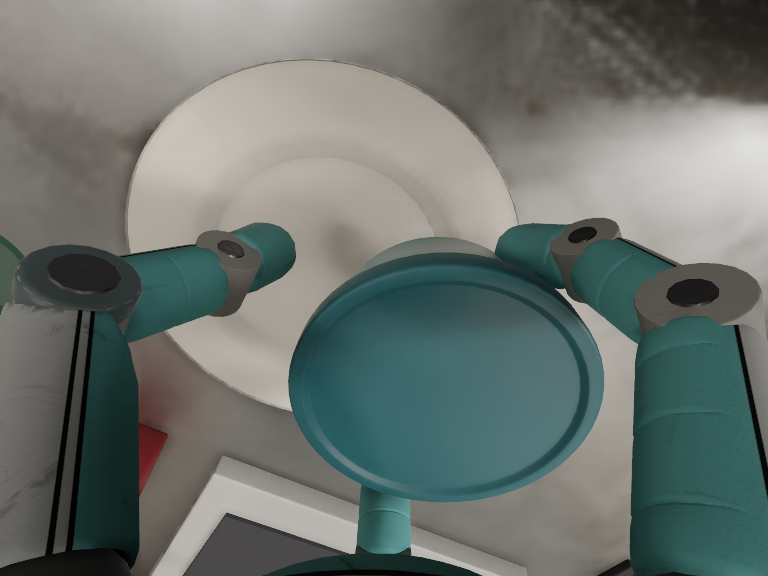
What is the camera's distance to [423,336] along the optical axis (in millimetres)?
122

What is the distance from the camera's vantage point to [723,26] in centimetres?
15.9

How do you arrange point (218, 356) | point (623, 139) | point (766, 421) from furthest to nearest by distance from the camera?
point (218, 356)
point (623, 139)
point (766, 421)

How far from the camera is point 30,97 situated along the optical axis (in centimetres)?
17.9

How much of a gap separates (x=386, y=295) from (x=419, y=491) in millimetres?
88

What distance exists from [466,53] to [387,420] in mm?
152

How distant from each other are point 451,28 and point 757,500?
175 millimetres

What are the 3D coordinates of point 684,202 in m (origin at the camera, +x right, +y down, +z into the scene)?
(0.149, -0.042, 0.196)

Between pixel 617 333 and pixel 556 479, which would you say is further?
pixel 556 479

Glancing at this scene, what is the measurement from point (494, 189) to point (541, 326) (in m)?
0.084

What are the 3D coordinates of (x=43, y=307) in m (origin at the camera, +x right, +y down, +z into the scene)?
(-0.064, 0.004, 0.075)

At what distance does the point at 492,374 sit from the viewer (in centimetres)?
12.8

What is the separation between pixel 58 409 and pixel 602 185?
0.216 m

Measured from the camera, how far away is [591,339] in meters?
0.117

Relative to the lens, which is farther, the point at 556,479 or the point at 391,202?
the point at 556,479

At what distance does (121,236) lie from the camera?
213 mm

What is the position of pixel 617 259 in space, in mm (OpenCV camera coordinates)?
(61, -7, 104)

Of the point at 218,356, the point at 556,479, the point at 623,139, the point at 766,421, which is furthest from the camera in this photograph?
the point at 556,479

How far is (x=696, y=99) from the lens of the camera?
17.3cm

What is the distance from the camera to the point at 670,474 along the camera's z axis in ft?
0.198

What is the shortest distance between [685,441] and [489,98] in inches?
6.14

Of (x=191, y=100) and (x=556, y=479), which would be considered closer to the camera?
(x=191, y=100)

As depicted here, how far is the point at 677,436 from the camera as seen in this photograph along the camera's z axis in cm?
6.3
